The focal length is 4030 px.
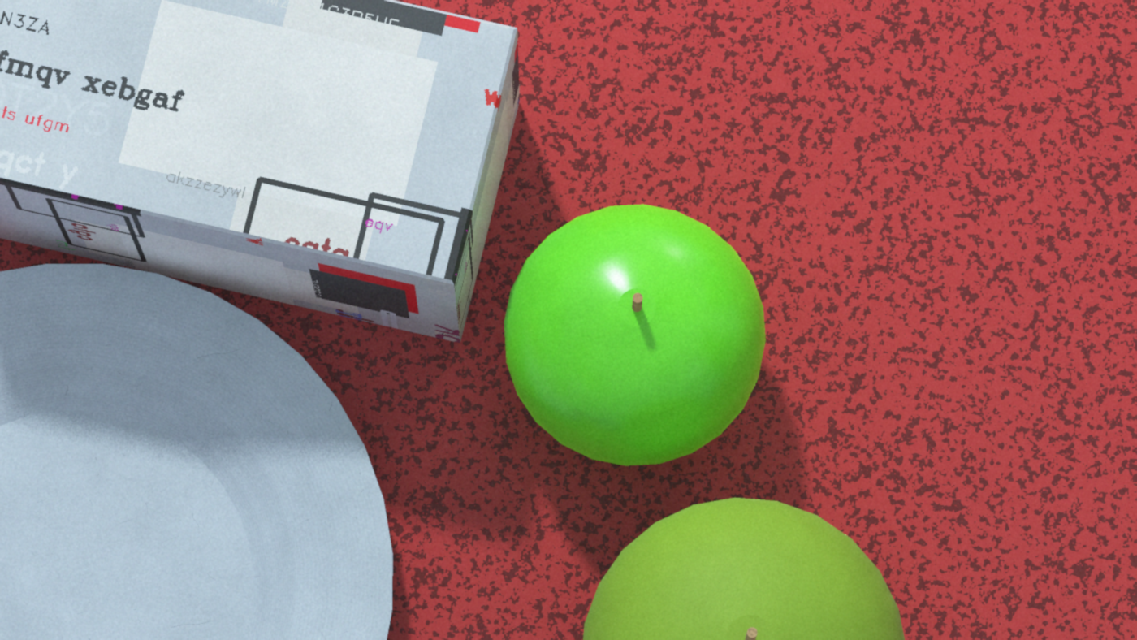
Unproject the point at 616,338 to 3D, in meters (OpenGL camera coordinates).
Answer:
(0.012, -0.005, -1.002)

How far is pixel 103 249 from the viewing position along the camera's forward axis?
1054 mm

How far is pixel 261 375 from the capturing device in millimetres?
1047

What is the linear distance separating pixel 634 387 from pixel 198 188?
12.0 centimetres

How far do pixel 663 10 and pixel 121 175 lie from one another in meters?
0.166

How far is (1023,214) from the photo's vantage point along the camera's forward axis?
1.072m

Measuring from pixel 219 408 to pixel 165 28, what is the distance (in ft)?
0.341

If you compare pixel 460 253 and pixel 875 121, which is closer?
pixel 460 253

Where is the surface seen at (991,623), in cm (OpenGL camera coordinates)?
(11.0, -7.9, -104.7)

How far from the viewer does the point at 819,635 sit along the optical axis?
38.32 inches

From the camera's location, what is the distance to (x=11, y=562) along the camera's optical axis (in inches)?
41.19

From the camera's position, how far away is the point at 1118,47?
1.083 m

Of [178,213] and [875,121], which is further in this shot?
[875,121]

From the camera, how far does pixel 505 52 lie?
101.2 cm

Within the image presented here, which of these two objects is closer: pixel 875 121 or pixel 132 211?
pixel 132 211

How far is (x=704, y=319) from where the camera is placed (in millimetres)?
1006

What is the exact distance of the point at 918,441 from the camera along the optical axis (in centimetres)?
105.8

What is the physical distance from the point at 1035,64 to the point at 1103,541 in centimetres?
13.1

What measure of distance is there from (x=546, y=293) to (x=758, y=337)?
0.183ft

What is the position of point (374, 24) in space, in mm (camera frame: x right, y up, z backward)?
(-49, 74, -1013)

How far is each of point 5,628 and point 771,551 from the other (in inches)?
8.11
